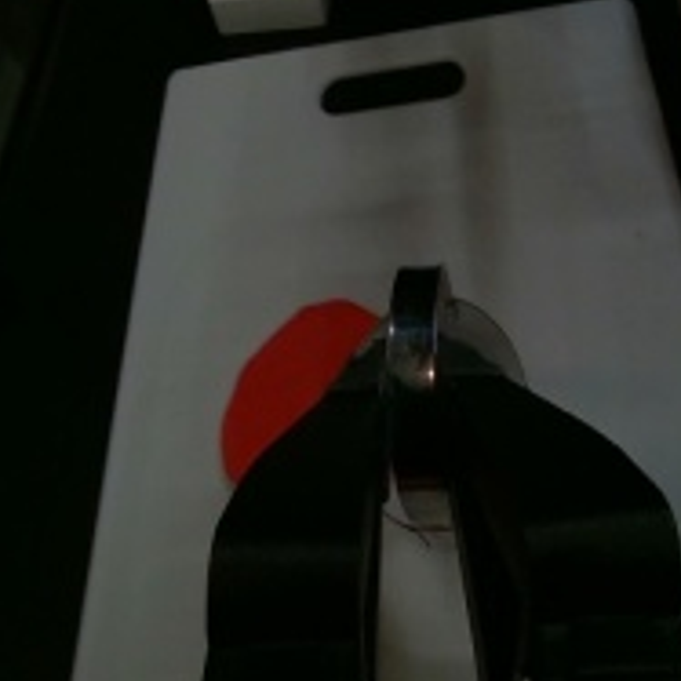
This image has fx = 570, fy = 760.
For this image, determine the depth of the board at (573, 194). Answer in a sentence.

Looking through the camera, the board at (573, 194) is about 265 mm away.

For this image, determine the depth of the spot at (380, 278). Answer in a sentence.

Looking through the camera, the spot at (380, 278) is about 271 mm away.

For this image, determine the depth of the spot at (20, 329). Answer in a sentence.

Looking through the camera, the spot at (20, 329) is about 309 mm away.

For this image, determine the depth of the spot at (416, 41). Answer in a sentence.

Looking through the camera, the spot at (416, 41) is about 322 mm away.

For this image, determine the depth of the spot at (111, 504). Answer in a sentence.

Looking through the camera, the spot at (111, 504) is about 260 mm away.

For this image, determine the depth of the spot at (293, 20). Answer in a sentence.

Looking through the camera, the spot at (293, 20) is about 347 mm away.

